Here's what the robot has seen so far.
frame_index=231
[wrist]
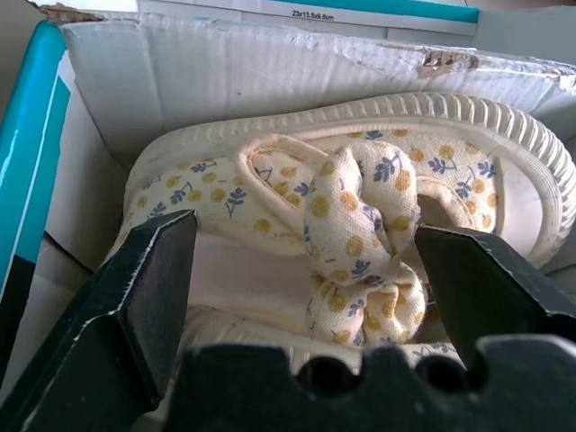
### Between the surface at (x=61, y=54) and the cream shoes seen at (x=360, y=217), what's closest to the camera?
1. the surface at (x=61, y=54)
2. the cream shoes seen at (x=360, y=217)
2

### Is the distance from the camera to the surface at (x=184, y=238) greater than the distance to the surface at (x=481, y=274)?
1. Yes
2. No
1

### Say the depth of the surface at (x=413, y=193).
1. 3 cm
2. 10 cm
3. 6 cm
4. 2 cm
2

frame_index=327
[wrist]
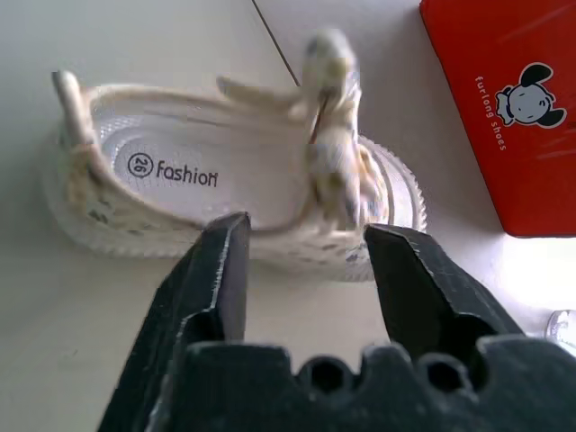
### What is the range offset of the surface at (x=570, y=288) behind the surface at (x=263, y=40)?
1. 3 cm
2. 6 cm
2

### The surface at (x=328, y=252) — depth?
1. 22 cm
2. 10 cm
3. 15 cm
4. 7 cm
3

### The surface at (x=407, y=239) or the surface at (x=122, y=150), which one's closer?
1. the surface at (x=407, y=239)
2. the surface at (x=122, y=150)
1

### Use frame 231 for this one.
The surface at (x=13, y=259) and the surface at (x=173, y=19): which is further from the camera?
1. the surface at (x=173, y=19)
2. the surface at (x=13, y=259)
1

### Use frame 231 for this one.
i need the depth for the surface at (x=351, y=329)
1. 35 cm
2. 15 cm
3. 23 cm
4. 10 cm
4

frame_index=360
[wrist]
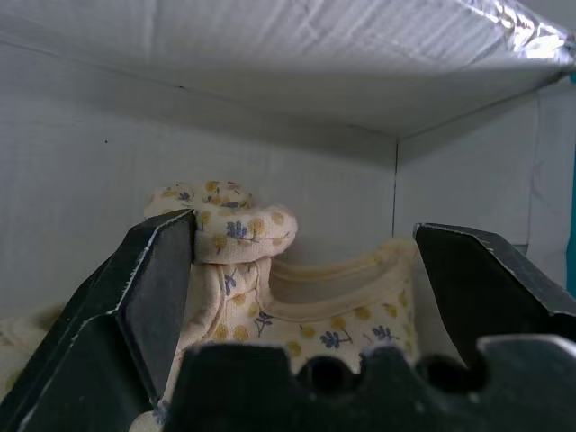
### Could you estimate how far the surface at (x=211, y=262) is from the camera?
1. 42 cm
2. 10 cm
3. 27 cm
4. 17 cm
2

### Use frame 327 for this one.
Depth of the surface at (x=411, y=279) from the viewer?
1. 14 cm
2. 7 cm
2

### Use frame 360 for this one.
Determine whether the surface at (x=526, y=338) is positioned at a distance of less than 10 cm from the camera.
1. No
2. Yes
2

